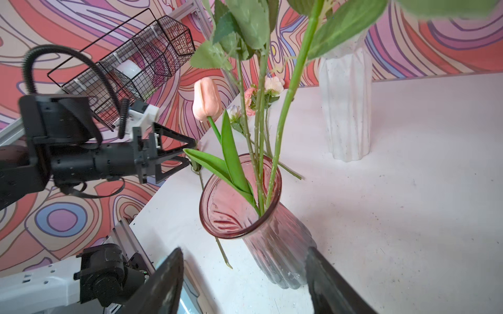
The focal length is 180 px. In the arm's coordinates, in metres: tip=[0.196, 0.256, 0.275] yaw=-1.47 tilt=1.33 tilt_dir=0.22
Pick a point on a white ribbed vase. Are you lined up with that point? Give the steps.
White ribbed vase: pixel (346, 108)
Going straight down, the gripper lands: below the picture
Offset right in the picture ≈ 0.145 m
Offset up in the picture ≈ 0.236 m
Picture right, in the arm's axes = (cos(yaw), sin(yaw)) = (cos(-1.47), sin(-1.47)) = (0.101, -0.995)
Picture up, in the arm's axes = (-sin(yaw), cos(yaw)) = (0.995, 0.101)
Move = offset right × picture right + offset up × picture up = 0.145 × (0.101, -0.995) + 0.236 × (0.995, 0.101) = (0.249, -0.120) m
Target = tip + move = (0.196, 0.256) + (0.249, -0.120) = (0.445, 0.136) m
Distance to move = √(0.249² + (-0.120)²) = 0.276 m
Lined up (within 0.02 m)? 0.276 ≥ 0.02, so no
